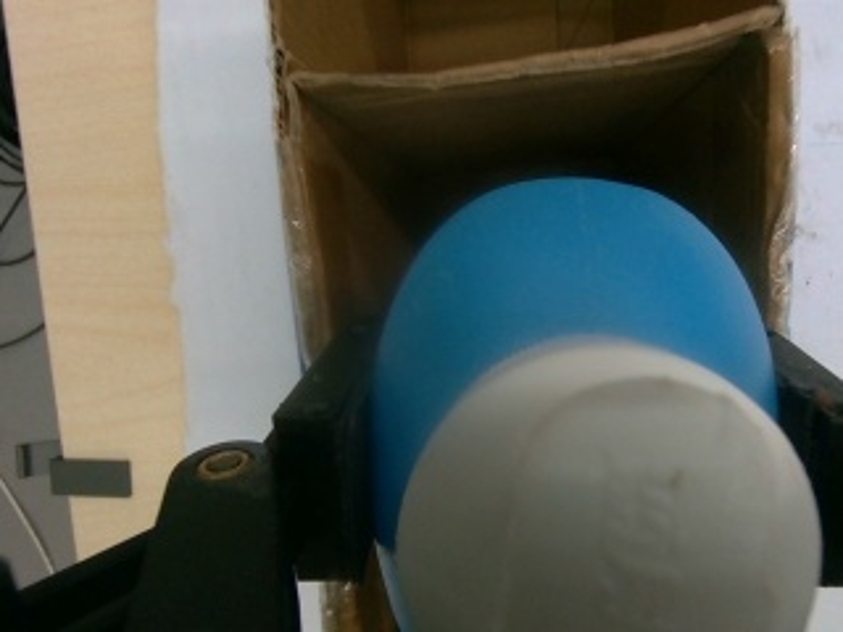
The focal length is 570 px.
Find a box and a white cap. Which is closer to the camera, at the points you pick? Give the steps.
Box: pixel (451, 98), depth: about 12.0 cm
White cap: pixel (609, 512), depth: about 5.5 cm
Comparison: 5.5 < 12.0
Answer: white cap
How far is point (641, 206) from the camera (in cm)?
8.0
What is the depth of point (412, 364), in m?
0.076
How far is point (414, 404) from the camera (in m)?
0.074
